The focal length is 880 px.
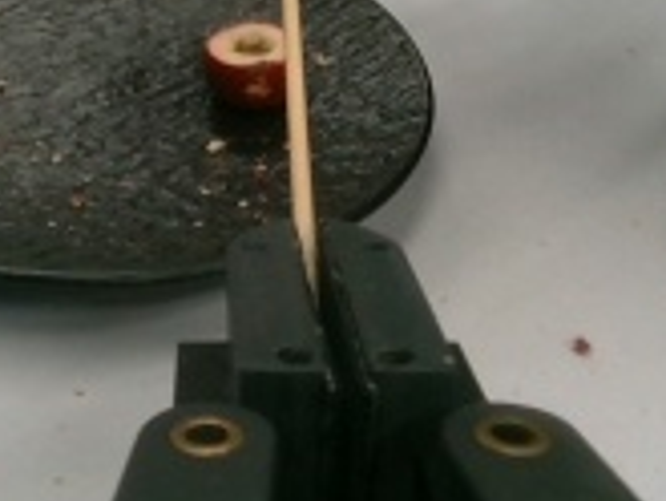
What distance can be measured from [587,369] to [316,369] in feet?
0.542

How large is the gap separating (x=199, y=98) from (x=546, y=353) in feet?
0.423

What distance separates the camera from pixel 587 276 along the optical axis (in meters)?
0.258

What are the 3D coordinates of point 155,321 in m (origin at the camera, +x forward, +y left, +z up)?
(0.215, 0.045, -0.018)

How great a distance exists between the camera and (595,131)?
31.8 cm

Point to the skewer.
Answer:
[292,90]

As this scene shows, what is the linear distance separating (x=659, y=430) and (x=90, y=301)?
0.462 ft

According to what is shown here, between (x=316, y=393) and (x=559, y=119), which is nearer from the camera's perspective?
(x=316, y=393)

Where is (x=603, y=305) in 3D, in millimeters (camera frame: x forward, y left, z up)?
(250, -72, -15)

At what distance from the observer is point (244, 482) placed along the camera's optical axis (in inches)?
2.60

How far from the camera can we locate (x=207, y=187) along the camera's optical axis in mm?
240

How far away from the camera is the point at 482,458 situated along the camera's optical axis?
70 millimetres

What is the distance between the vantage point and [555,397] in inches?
8.68

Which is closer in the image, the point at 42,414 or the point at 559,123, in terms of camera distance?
the point at 42,414

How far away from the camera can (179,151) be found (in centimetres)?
25.3

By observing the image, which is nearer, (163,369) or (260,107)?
(163,369)

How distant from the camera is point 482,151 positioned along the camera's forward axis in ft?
0.977

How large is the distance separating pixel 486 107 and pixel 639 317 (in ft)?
0.336
